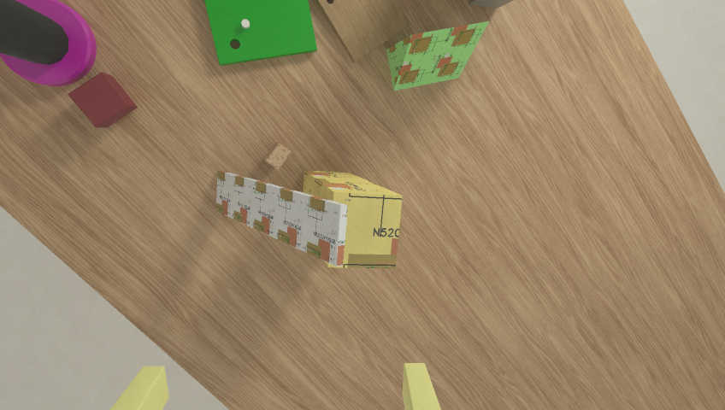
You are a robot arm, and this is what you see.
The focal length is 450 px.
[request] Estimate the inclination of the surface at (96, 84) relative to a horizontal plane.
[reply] 0°
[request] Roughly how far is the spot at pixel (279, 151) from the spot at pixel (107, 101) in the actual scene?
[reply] 18.7 cm
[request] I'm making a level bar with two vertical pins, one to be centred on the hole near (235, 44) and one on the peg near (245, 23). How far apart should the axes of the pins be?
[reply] 2.5 cm
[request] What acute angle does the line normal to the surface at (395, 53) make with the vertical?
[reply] 90°
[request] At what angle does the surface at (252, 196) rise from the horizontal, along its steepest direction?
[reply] 65°
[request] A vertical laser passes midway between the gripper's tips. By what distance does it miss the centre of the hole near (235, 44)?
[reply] 19.3 cm
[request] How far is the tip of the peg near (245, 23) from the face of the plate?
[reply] 0.8 cm
